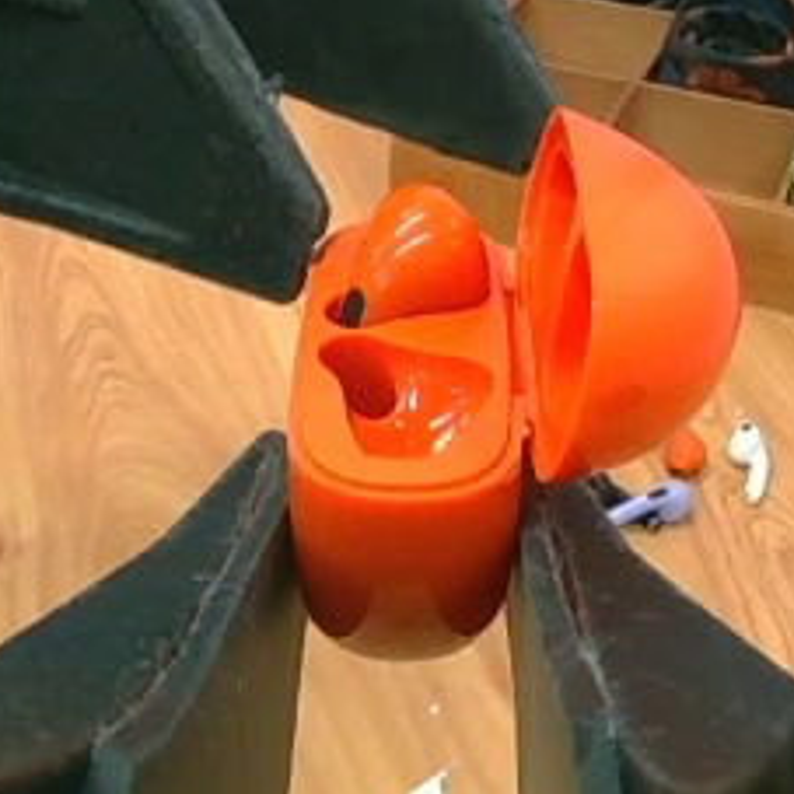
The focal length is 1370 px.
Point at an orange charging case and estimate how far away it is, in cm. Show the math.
Position in the image: (435, 424)
Edge pixels: (294, 548), (669, 167)
Size in pixels = √((669 − 294)² + (548 − 167)²) = 535 px
Physical size ≈ 4.7 cm
Distance from the camera = focal length × physical size ÷ size in pixels = 1370 × 4.7 ÷ 535 = 12.0 cm
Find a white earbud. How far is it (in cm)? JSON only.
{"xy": [746, 449], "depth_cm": 50.2}
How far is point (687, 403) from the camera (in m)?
0.11
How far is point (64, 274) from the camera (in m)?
0.59
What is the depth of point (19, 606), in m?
0.43
